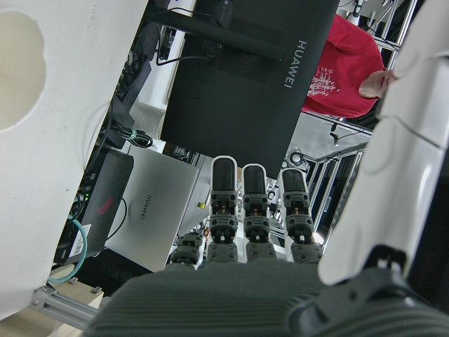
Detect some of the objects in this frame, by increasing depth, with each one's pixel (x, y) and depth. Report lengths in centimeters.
- black cable: [81, 203], 68.1 cm
- teal cable: [83, 252], 72.4 cm
- black cable: [139, 138], 76.9 cm
- black monitor: [244, 102], 78.6 cm
- silver laptop: [158, 189], 92.4 cm

